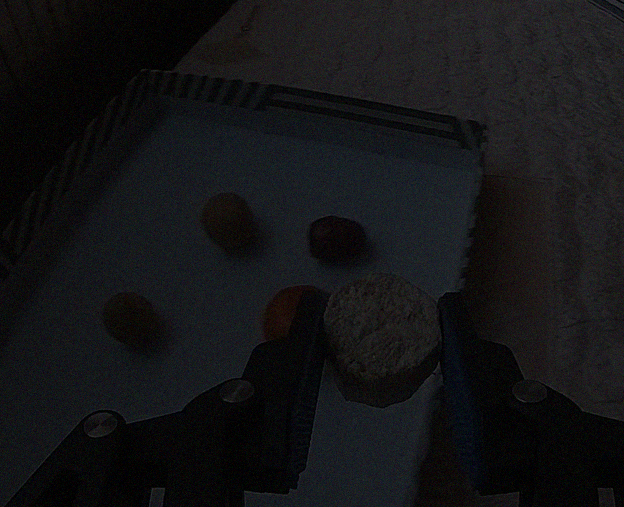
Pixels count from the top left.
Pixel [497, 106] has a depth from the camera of 28.3 centimeters.
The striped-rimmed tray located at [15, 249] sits 21.3 centimeters from the camera.
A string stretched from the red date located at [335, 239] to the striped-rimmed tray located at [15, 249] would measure 17.5 centimeters.
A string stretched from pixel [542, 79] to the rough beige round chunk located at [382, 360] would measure 29.4 centimeters.
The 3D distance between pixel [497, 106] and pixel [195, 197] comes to 20.7 centimeters.
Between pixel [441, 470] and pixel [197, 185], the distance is 19.6 centimeters.
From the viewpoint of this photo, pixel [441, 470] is 16.4 centimeters away.
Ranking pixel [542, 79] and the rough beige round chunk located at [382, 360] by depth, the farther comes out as pixel [542, 79].
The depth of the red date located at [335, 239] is 21.0 centimeters.
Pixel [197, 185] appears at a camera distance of 25.8 centimeters.
